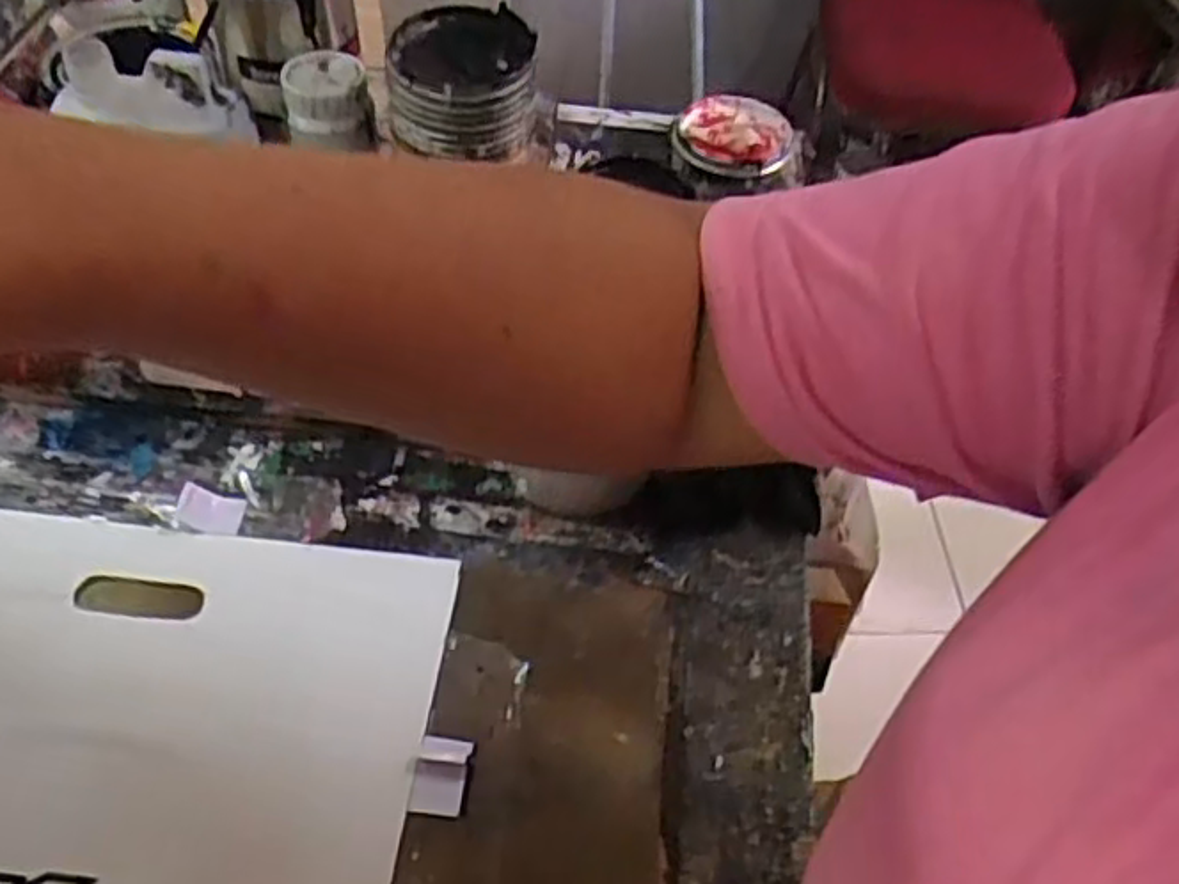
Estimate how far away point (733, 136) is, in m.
0.872
